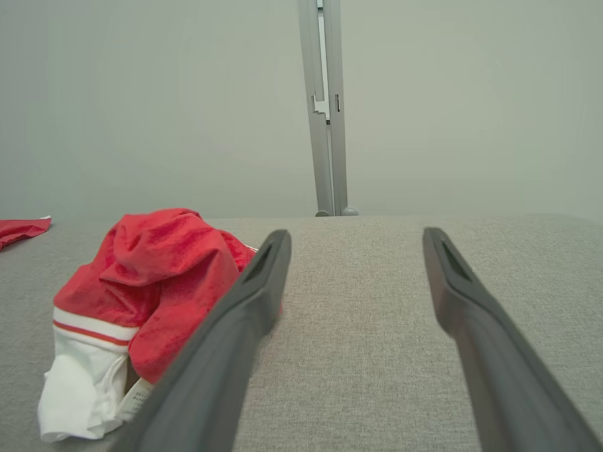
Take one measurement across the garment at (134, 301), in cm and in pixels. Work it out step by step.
Physical size ≈ 15.7 cm
Edge pixels: (39, 425), (199, 217)
Size in the image = √((199 - 39)² + (425 - 217)²) = 262 px
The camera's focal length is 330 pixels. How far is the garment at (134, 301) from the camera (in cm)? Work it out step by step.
Depth = focal length · physical size / size in the image = 330 · 15.7 / 262 = 19.8 cm
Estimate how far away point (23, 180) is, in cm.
79.7
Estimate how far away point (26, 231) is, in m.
0.462
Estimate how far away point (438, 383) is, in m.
0.226
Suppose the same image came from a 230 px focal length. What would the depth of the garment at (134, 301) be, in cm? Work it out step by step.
Depth = focal length · physical size / size in the image = 230 · 15.7 / 262 = 13.8 cm
